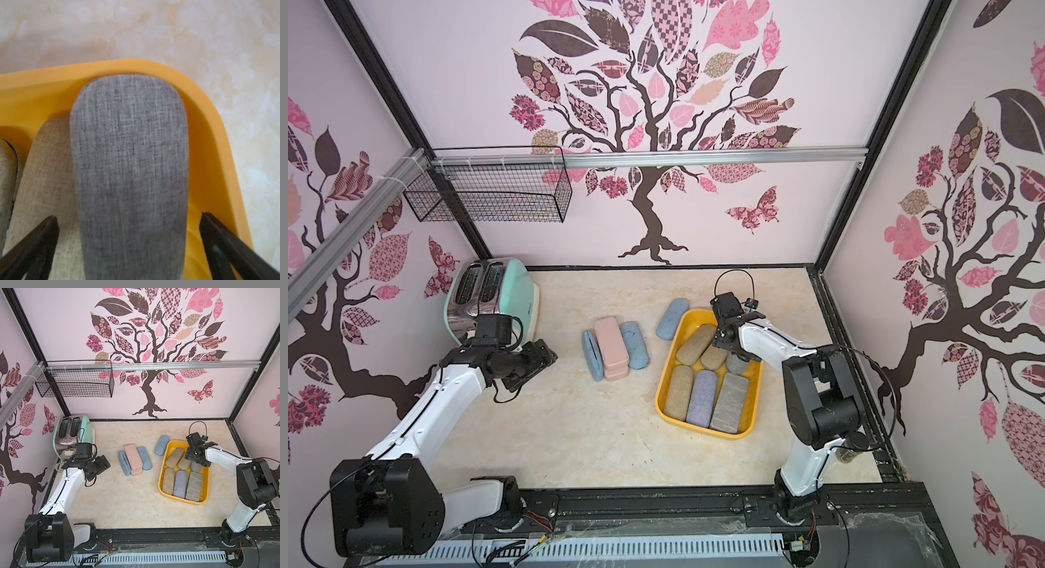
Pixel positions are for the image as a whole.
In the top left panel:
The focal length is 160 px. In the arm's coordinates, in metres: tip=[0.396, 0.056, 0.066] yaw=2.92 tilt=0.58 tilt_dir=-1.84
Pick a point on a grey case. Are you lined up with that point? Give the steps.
Grey case: pixel (129, 157)
Where the gripper would land: (131, 225)
Offset right in the picture ≈ -0.001 m
Offset up in the picture ≈ 0.038 m
Picture right, in the arm's axes = (cos(yaw), sin(yaw)) = (cos(2.92), sin(2.92)) = (-0.976, 0.220)
Picture up, in the arm's axes = (-sin(yaw), cos(yaw)) = (-0.220, -0.976)
Move = offset right × picture right + offset up × picture up = -0.001 × (-0.976, 0.220) + 0.038 × (-0.220, -0.976) = (-0.007, -0.037) m
Goal = tip + move = (0.396, 0.056) + (-0.007, -0.037) = (0.389, 0.019) m
Distance to move = √((-0.007)² + (-0.037)²) = 0.038 m
Lined up (within 0.02 m)? 0.038 ≥ 0.02, so no
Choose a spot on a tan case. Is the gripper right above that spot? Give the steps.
Tan case: pixel (46, 181)
Where the gripper would land: (131, 225)
Offset right in the picture ≈ -0.057 m
Offset up in the picture ≈ 0.022 m
Picture right, in the arm's axes = (cos(yaw), sin(yaw)) = (cos(2.92), sin(2.92)) = (-0.976, 0.220)
Picture up, in the arm's axes = (-sin(yaw), cos(yaw)) = (-0.220, -0.976)
Move = offset right × picture right + offset up × picture up = -0.057 × (-0.976, 0.220) + 0.022 × (-0.220, -0.976) = (0.051, -0.034) m
Goal = tip + move = (0.396, 0.056) + (0.051, -0.034) = (0.447, 0.022) m
Distance to move = √(0.051² + (-0.034)²) = 0.061 m
Lined up (within 0.02 m)? 0.061 ≥ 0.02, so no
